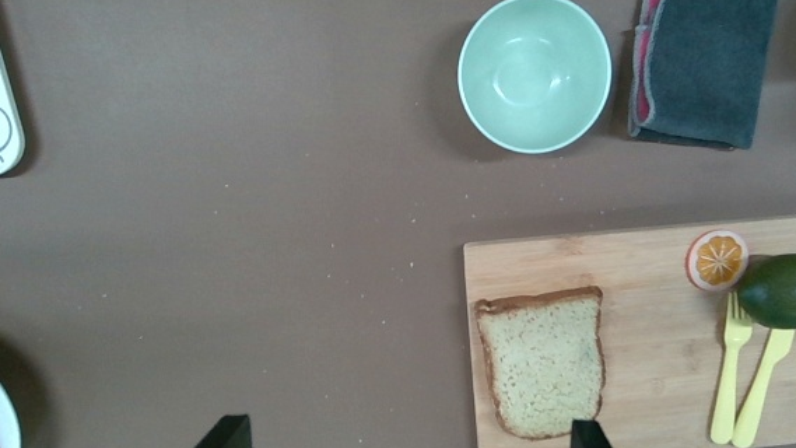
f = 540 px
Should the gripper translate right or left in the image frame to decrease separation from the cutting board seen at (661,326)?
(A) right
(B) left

(A)

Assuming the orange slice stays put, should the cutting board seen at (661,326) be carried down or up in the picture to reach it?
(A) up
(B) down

(A)

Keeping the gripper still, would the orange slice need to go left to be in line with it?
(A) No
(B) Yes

(B)

